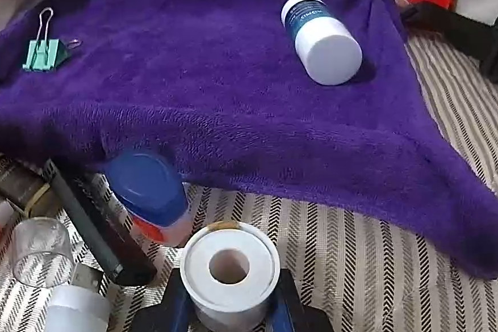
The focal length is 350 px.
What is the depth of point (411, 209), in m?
0.13
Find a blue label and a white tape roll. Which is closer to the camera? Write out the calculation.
Blue label: pixel (304, 11), depth ≈ 20.1 cm
White tape roll: pixel (228, 264), depth ≈ 10.7 cm
Comparison: 10.7 < 20.1
Closer: white tape roll
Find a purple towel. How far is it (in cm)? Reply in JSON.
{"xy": [187, 70], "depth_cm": 21.9}
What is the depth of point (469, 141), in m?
0.17
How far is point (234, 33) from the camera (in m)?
0.25
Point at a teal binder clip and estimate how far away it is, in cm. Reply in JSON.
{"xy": [45, 54], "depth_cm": 23.9}
